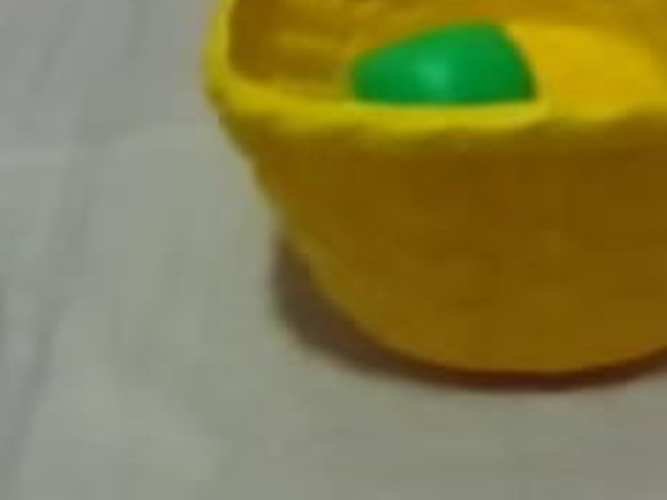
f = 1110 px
If I'm looking through this camera, how far away is the green pear at (444, 66)? Tell me briefly.
Answer: About 36 cm.
Now find how far pixel (83, 424) is from the yellow basket at (537, 225). Tell me briefly.
Answer: 16 cm
Taking depth into account, what's the distance between pixel (571, 393) and the green pear at (444, 66)? Tell me briefly.
Answer: I get 11 cm.
For this image, determine the depth of the yellow basket at (537, 225). Tell me briefly.
Answer: Maybe 27 cm.
